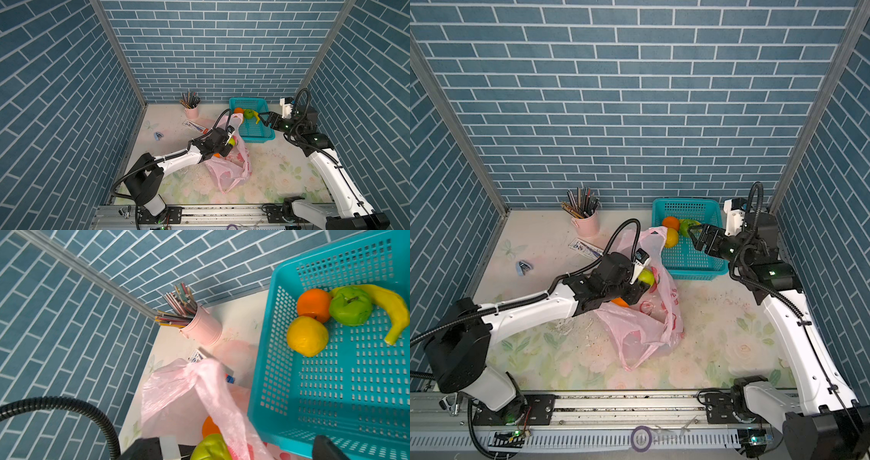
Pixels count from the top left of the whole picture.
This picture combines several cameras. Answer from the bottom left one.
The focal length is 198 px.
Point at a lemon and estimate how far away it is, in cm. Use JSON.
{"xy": [306, 336], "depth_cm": 37.5}
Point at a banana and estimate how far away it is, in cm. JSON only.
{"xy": [399, 307], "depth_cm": 34.2}
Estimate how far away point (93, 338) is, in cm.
76.0
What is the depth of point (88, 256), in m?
0.708
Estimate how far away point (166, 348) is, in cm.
79.6
